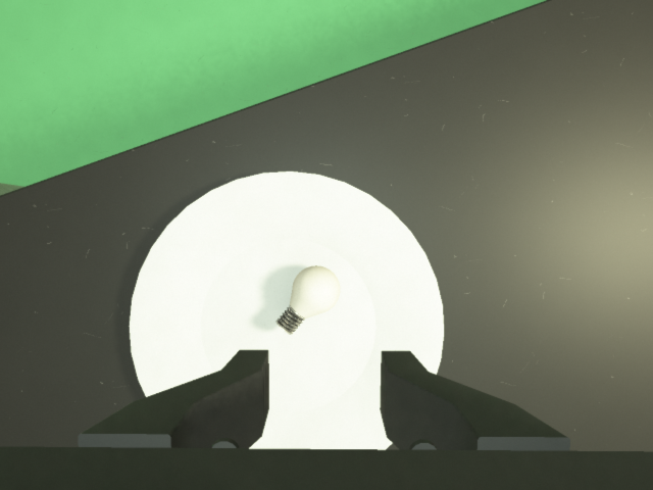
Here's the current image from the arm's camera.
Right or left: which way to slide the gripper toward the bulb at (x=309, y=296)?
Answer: left
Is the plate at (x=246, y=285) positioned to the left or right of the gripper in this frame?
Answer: left
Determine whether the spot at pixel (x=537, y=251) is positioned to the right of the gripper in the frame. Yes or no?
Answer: yes
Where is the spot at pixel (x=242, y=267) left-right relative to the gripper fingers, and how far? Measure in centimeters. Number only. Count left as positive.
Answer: 6.7
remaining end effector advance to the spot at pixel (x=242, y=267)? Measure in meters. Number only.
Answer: 0.233
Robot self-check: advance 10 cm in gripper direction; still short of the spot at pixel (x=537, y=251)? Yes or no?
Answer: yes
